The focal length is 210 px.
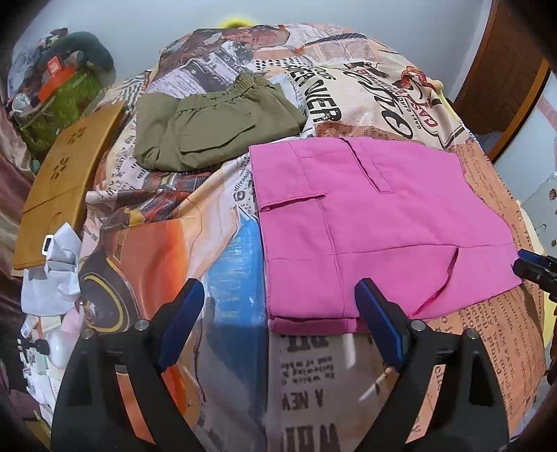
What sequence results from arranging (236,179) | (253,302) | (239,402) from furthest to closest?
(236,179) → (253,302) → (239,402)

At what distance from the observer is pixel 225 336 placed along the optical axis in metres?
0.12

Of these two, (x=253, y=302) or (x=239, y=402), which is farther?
(x=253, y=302)

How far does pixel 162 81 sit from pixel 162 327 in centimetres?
56.6

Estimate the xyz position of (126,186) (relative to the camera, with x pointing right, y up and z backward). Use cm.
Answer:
(-21.5, 5.4, -24.2)

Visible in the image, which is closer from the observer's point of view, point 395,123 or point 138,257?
point 138,257

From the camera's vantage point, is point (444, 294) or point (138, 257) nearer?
point (444, 294)

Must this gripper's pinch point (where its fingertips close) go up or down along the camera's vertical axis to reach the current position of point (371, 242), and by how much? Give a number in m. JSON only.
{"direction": "up", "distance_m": 0.023}

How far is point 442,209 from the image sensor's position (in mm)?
144

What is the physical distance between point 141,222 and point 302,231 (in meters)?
0.21

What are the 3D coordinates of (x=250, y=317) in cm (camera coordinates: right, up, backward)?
(-1.9, -6.0, -12.9)

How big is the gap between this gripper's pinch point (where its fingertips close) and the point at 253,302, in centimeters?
2.5

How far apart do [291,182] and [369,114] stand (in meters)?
0.20

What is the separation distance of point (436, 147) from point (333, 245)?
1.125ft

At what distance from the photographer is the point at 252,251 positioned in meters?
0.16

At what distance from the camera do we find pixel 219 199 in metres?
0.24

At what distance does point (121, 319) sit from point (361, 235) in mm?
231

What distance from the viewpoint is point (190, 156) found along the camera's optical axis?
0.28 metres

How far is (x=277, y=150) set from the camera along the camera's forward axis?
0.658 ft

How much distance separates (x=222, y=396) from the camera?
0.10 meters

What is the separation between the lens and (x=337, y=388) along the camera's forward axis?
0.09 m

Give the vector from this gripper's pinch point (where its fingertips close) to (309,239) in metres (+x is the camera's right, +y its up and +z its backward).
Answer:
(0.019, 0.025, -0.003)

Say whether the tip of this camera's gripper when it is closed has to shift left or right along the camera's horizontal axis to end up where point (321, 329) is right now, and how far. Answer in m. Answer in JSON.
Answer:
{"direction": "right", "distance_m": 0.024}

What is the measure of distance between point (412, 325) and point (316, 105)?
0.953 feet

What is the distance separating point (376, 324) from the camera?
8.0cm

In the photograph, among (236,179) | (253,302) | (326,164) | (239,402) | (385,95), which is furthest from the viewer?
(385,95)

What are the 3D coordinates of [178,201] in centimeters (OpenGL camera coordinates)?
(-12.8, 2.9, -25.2)
